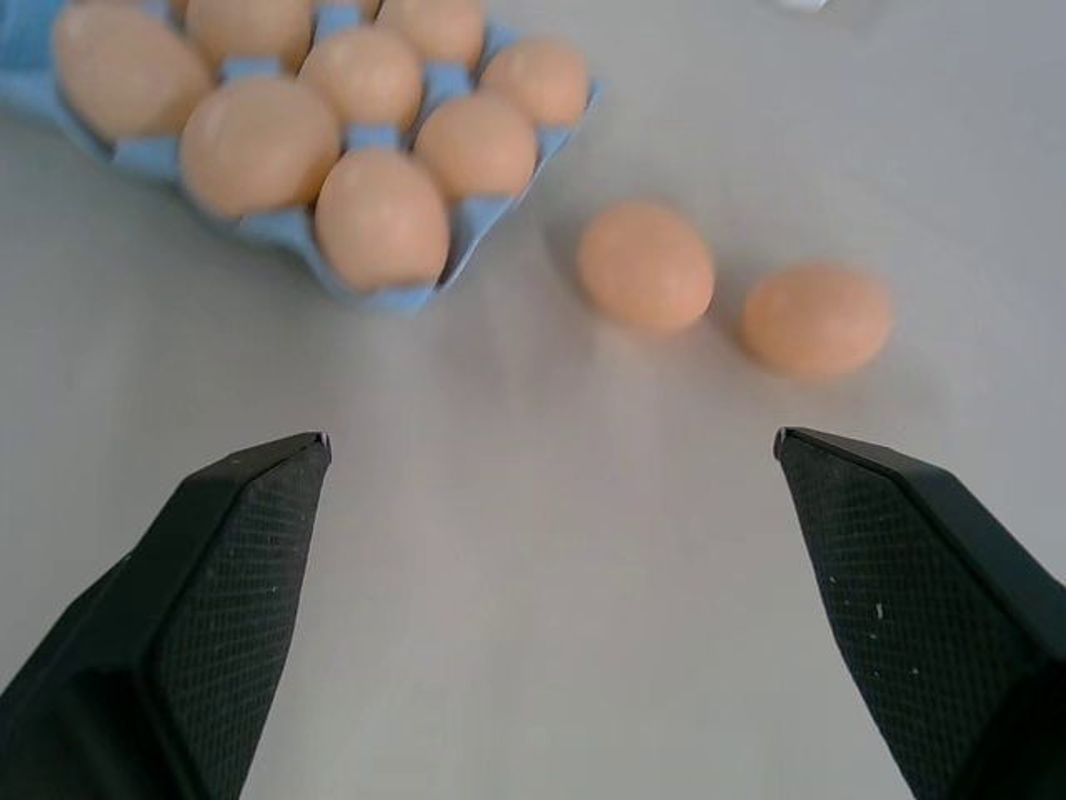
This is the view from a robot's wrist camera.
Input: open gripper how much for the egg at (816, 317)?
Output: The egg at (816, 317): about 4.3 cm.
